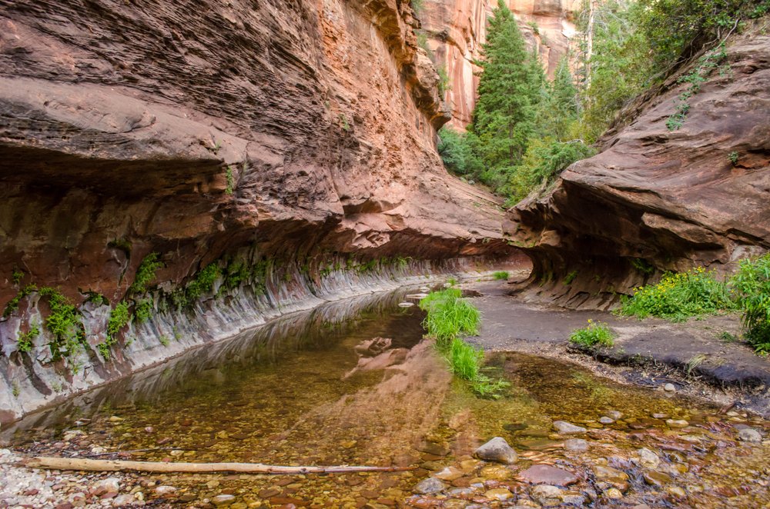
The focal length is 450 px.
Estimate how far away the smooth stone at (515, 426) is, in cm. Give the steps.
Endpoints: (502, 428), (527, 425)
Physical span ≈ 27.2 cm
Span in the image = sqrt((527 - 502)^2 + (428 - 425)^2) = 25 px
Depth = focal length * physical span / span in the image = 450 * 27.2 / 25 = 489.6 cm
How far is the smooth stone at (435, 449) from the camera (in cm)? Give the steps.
Endpoints: (417, 446), (449, 452)
Physical span ≈ 31.4 cm
Span in the image = sqrt((449 - 417)^2 + (452 - 446)^2) = 33 px
Depth = focal length * physical span / span in the image = 450 * 31.4 / 33 = 428.2 cm
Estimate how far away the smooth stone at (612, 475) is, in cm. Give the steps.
Endpoints: (592, 471), (628, 478)
Physical span ≈ 29.6 cm
Span in the image = sqrt((628 - 592)^2 + (478 - 471)^2) = 37 px
Depth = focal length * physical span / span in the image = 450 * 29.6 / 37 = 360.0 cm
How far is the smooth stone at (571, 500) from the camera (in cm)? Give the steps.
Endpoints: (561, 499), (585, 500)
Physical span ≈ 17.5 cm
Span in the image = sqrt((585 - 561)^2 + (500 - 499)^2) = 24 px
Depth = focal length * physical span / span in the image = 450 * 17.5 / 24 = 328.1 cm
